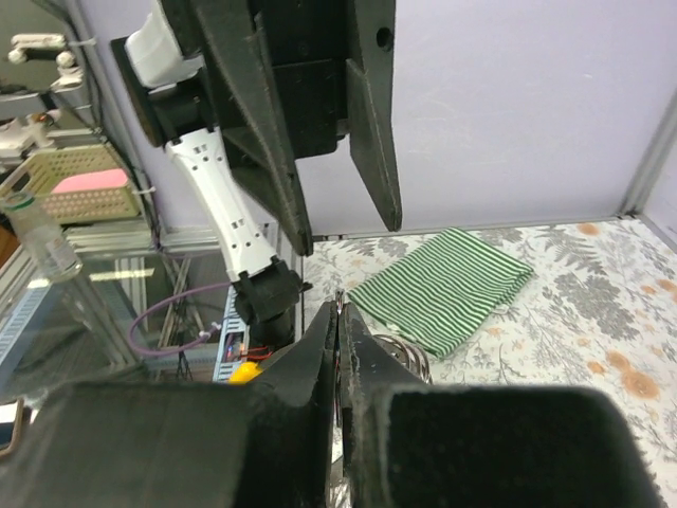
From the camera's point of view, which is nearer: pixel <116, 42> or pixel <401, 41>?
pixel <116, 42>
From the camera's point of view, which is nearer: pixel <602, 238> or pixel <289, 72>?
pixel <289, 72>
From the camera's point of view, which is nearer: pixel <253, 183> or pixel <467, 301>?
pixel <253, 183>
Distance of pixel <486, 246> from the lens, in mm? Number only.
776
